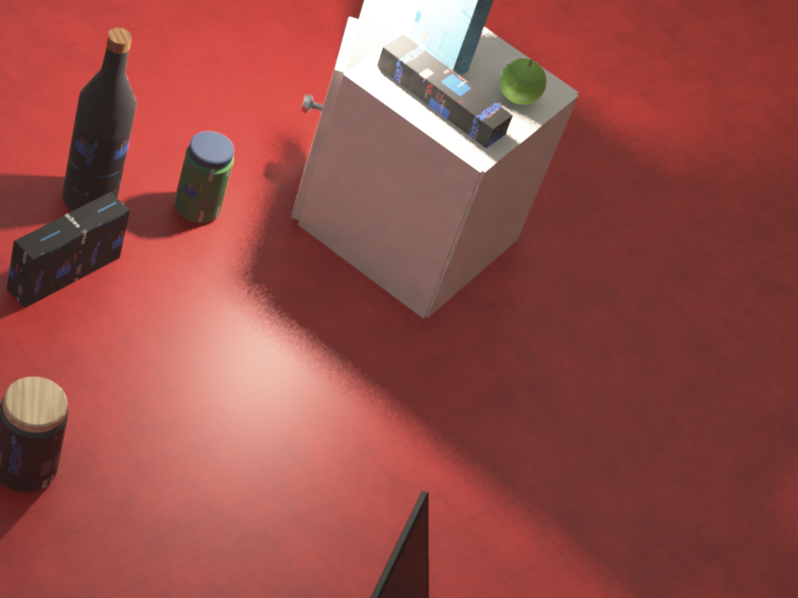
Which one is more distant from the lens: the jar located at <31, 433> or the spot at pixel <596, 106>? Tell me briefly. The spot at pixel <596, 106> is further.
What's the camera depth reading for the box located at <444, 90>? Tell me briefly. I'd estimate 2.60 meters.
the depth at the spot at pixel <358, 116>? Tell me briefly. About 2.65 meters.
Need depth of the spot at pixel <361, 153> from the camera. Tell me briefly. Depth: 2.68 meters.
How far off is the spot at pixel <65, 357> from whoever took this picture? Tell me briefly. Estimated at 2.58 meters.
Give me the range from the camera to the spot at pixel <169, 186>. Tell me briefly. I'd estimate 2.82 meters.
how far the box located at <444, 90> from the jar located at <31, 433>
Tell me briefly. Looks like 0.70 meters.
